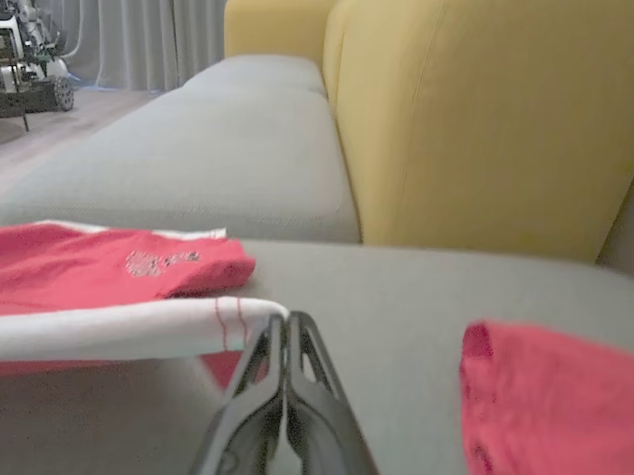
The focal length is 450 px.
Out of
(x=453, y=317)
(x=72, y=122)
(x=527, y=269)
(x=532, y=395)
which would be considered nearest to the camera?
(x=532, y=395)

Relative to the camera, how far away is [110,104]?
3.097 m

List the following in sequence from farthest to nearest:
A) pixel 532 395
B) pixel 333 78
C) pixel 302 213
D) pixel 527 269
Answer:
1. pixel 333 78
2. pixel 302 213
3. pixel 527 269
4. pixel 532 395

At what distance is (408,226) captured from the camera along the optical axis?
0.623m

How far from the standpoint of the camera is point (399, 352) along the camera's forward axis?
1.060ft

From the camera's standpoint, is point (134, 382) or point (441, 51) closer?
point (134, 382)

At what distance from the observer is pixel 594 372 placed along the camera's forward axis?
0.870ft

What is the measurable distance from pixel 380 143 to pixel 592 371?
418mm

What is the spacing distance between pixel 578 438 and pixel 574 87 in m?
0.428

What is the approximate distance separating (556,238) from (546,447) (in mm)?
444

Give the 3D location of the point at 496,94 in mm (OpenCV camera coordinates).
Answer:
(203, -162, 536)

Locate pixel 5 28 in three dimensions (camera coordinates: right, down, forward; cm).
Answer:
(-181.7, -123.0, 249.0)

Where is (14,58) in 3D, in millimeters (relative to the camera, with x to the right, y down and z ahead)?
(-1797, -1073, 2546)

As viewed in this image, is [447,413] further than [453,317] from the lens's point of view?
No

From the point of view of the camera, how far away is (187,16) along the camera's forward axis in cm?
359.5

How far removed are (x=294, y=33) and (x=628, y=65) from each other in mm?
2434

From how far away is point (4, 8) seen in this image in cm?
249.5

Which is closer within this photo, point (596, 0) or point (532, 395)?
point (532, 395)

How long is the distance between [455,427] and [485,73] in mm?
408

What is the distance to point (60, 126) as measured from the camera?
2.495 metres

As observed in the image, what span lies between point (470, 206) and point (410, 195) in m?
0.076

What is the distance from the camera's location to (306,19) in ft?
8.656

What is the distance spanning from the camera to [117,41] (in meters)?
3.646
